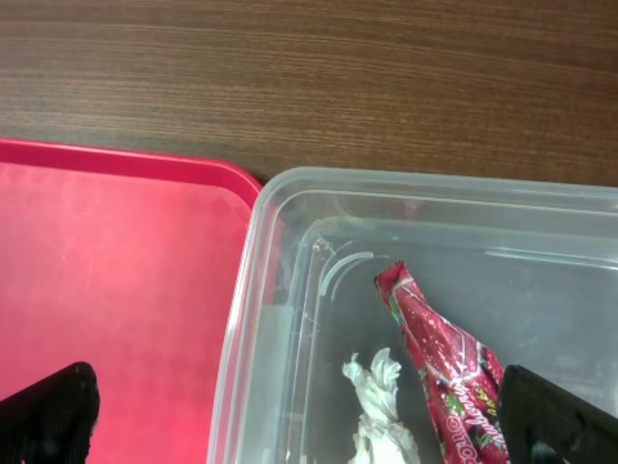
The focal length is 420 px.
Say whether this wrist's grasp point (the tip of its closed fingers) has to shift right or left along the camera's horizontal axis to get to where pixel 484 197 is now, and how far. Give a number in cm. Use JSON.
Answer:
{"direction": "right", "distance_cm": 6.5}

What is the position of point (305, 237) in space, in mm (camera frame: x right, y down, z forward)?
(-2, 3, 244)

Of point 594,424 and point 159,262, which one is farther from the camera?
point 159,262

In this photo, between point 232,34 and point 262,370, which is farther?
point 232,34

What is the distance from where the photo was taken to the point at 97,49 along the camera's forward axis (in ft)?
0.964

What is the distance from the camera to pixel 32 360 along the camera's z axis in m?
0.261

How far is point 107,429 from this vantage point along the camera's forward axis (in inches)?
9.80

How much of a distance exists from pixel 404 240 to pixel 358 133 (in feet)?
0.242

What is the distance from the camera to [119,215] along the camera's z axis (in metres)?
0.269

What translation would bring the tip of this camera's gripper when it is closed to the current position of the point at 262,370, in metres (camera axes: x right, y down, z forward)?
(-0.015, 0.019, 0.066)

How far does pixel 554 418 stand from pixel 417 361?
0.151m

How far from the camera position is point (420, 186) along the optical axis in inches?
5.89

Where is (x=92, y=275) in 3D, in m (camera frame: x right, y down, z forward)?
(-0.140, 0.028, 0.265)

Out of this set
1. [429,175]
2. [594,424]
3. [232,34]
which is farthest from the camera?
[232,34]

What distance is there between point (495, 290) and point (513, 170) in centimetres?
7.3

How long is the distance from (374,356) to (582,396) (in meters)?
0.110

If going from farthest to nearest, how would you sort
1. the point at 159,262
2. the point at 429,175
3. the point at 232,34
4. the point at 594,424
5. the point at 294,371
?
1. the point at 232,34
2. the point at 159,262
3. the point at 294,371
4. the point at 429,175
5. the point at 594,424

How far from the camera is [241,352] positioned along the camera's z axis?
0.148 metres

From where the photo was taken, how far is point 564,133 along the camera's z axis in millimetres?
250

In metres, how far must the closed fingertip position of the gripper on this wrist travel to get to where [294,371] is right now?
0.152

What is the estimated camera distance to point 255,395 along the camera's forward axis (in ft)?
0.504

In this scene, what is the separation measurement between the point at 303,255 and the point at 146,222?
0.106m

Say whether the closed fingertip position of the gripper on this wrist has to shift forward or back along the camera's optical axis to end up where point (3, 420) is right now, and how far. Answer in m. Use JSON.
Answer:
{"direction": "back", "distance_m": 0.030}

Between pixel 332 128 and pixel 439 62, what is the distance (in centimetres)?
7.9

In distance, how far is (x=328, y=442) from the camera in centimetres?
23.3

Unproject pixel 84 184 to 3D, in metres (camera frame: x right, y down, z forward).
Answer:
(-0.150, -0.032, 0.274)
